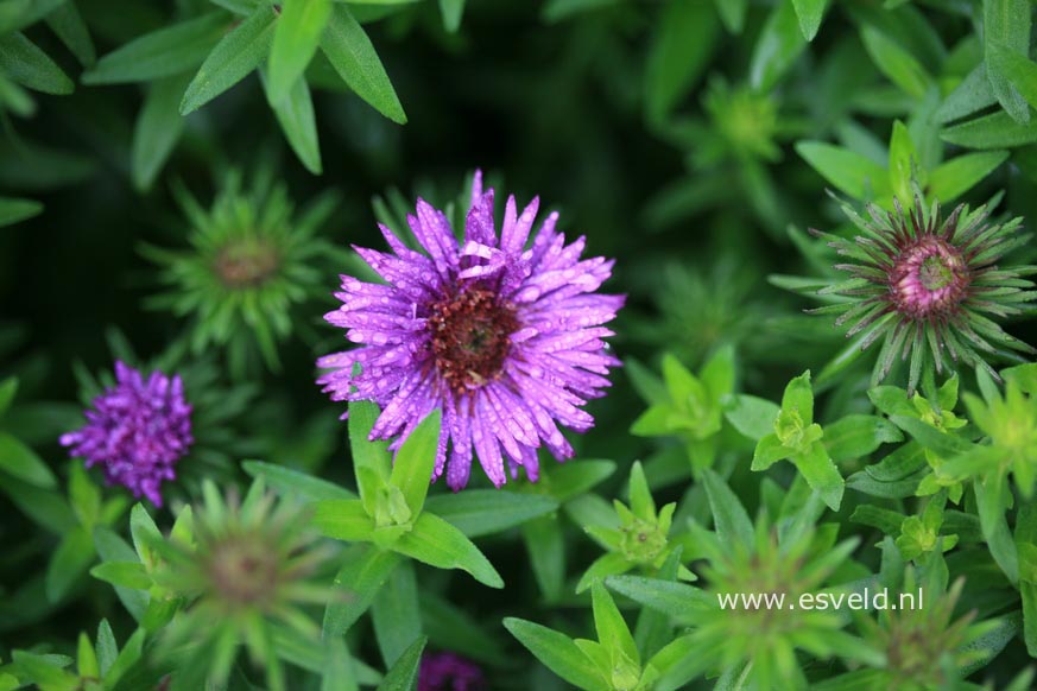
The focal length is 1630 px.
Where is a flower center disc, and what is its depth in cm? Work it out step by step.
Position in the image: (470, 337)
Endpoints: (460, 392), (481, 290)
Apparent size = sqrt((481 - 460)^2 + (392 - 290)^2) = 104 px
True size: about 1.3 cm
Depth = focal length * true size / apparent size = 1630 * 1.3 / 104 = 20.4 cm
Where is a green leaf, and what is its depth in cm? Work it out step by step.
Position in the image: (162, 52)
Endpoints: (83, 82), (229, 25)
Apparent size = sqrt((229 - 83)^2 + (82 - 25)^2) = 157 px
True size: about 2.1 cm
Depth = focal length * true size / apparent size = 1630 * 2.1 / 157 = 21.8 cm
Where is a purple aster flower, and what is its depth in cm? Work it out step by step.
Position in the image: (476, 338)
Endpoints: (317, 362), (612, 334)
Apparent size = sqrt((612 - 317)^2 + (362 - 334)^2) = 296 px
True size: about 3.7 cm
Depth = focal length * true size / apparent size = 1630 * 3.7 / 296 = 20.4 cm
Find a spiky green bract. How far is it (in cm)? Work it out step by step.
Position in the image: (931, 287)
Endpoints: (836, 266), (1036, 297)
Apparent size = sqrt((1036 - 836)^2 + (297 - 266)^2) = 202 px
True size: about 2.4 cm
Depth = focal length * true size / apparent size = 1630 * 2.4 / 202 = 19.4 cm
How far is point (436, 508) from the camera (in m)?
0.205
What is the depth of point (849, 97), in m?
0.249
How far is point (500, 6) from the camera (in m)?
0.286
